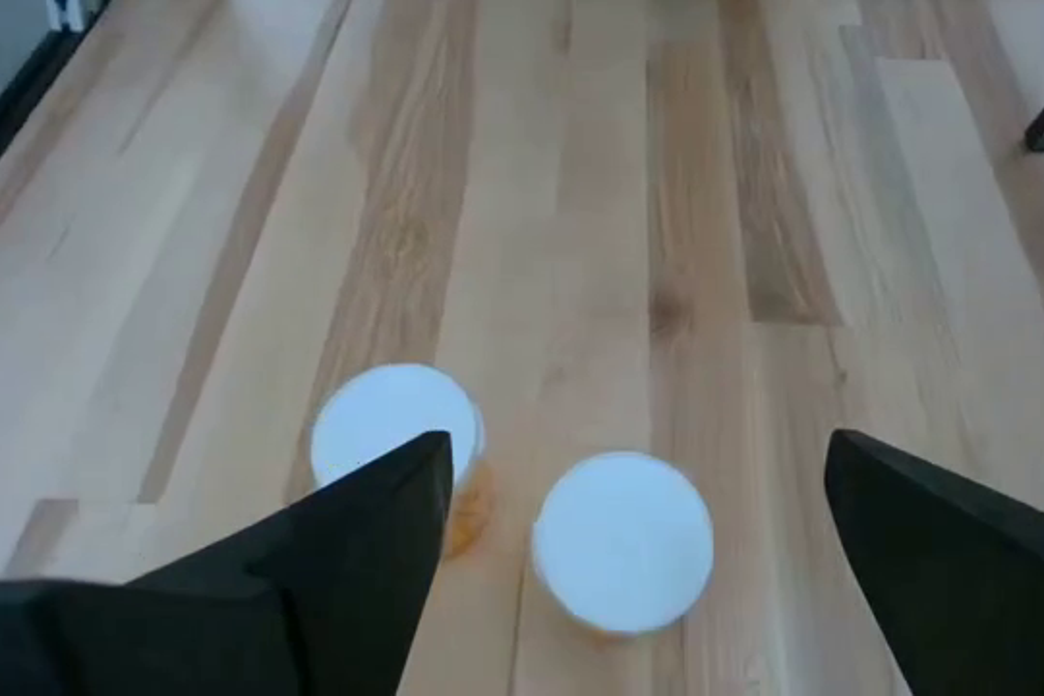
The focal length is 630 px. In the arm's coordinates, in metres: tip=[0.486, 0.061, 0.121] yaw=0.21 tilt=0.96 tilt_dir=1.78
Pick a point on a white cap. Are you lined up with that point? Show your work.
White cap: at (621, 528)
Spot straight below the gripper: (631, 555)
Gap right in the image ≈ -0.003 m
Gap up in the image ≈ 0.007 m
Image right, in the arm's axes = (cos(yaw), sin(yaw)) = (cos(0.21), sin(0.21)) = (0.978, 0.208)
Image up, in the arm's axes = (-sin(yaw), cos(yaw)) = (-0.208, 0.978)
Move = gap right · image right + gap up · image up = -0.003 · (0.978, 0.208) + 0.007 · (-0.208, 0.978) = (-0.004, 0.006) m
Target = tip + move = (0.486, 0.061) + (-0.004, 0.006) = (0.482, 0.067) m
Length of the move = √((-0.004)² + 0.006²) = 0.007 m
Lined up (within 0.02 m)? 0.007 < 0.02, so yes
